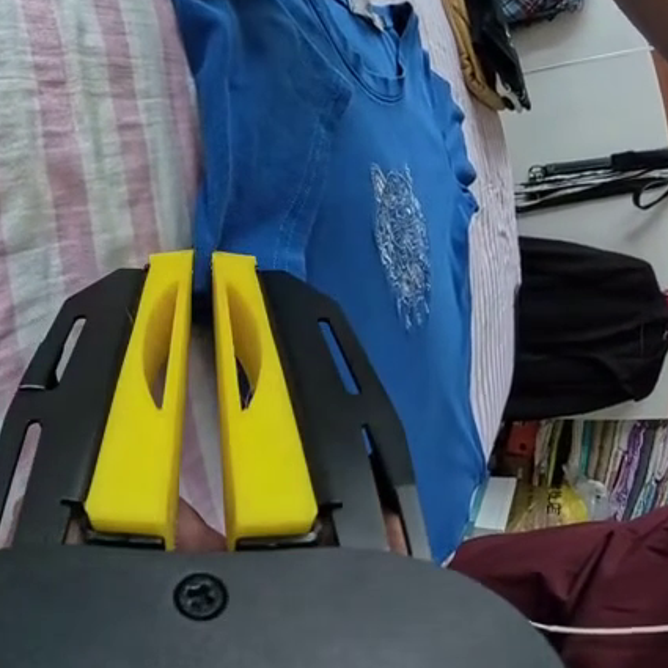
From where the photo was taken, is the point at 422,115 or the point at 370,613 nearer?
the point at 370,613

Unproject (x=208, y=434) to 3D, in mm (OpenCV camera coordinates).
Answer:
(-69, 59, 247)

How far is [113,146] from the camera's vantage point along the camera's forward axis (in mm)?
186

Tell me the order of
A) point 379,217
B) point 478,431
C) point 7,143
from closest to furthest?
point 7,143, point 379,217, point 478,431

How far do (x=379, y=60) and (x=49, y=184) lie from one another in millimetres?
452

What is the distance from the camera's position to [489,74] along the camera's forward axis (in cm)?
100.4

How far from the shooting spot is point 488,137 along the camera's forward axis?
1.173 meters

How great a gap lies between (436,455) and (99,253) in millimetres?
570

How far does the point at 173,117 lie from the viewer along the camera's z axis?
0.221 meters

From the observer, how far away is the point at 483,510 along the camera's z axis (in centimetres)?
280.7

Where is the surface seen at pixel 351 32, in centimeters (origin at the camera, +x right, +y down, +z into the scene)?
(3.9, -31.5, 40.9)

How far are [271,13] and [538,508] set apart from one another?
3.271 meters

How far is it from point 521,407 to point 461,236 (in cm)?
207.4

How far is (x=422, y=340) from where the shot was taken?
54.5 cm

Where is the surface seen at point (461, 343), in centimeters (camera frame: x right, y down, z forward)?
(21.8, 2.0, 76.3)

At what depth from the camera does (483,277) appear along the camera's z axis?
96.9cm

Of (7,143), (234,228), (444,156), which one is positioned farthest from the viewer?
(444,156)

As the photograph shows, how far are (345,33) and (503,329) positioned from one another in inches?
37.72

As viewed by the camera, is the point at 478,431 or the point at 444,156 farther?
the point at 478,431

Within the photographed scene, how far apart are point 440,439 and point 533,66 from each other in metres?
2.117

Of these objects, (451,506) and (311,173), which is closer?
(311,173)

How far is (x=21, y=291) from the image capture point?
0.151 meters

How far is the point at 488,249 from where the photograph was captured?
3.351ft
